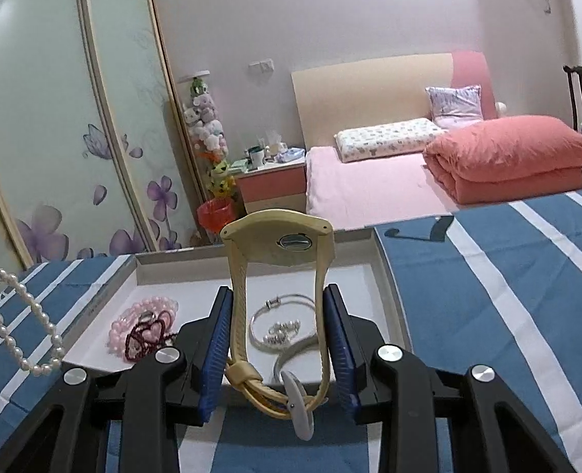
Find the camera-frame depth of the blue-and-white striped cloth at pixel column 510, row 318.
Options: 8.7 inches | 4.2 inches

8.7 inches

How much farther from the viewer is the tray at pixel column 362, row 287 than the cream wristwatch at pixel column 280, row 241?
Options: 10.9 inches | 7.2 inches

7.2 inches

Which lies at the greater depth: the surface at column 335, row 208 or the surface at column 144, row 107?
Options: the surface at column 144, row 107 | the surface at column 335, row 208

the surface at column 144, row 107

